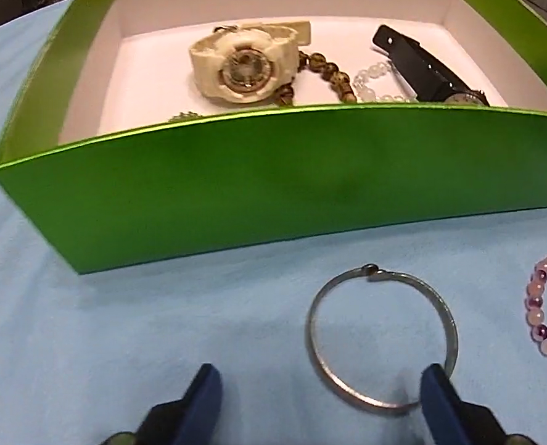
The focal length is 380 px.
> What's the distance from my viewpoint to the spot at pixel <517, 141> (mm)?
123
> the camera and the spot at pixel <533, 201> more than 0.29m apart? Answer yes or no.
No
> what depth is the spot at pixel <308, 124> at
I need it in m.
0.106
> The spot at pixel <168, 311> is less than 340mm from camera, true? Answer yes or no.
Yes
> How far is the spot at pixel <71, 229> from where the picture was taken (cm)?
12.5
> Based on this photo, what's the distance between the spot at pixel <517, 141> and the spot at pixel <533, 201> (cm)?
6.6
